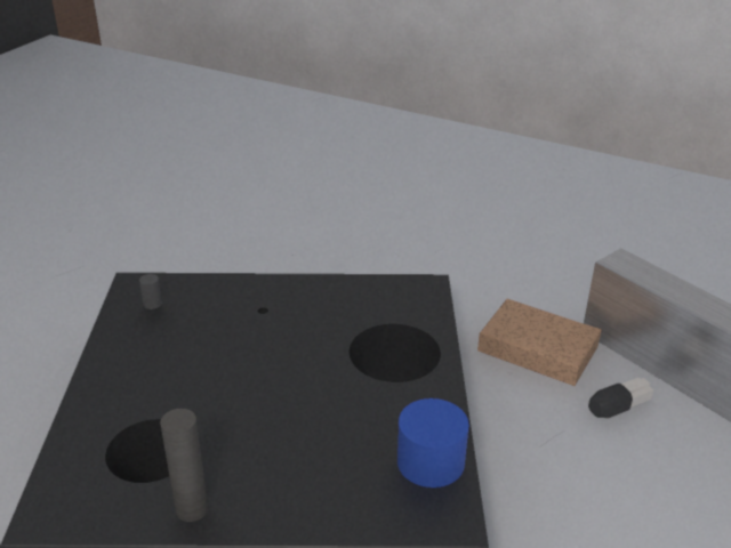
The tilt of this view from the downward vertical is 56 degrees.
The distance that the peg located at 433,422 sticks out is 2.3 centimetres.
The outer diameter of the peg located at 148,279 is 1.0 centimetres.
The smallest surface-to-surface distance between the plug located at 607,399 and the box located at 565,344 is 1.6 centimetres.
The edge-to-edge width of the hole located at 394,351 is 4.6 centimetres.
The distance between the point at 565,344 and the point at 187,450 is 24.4 centimetres.
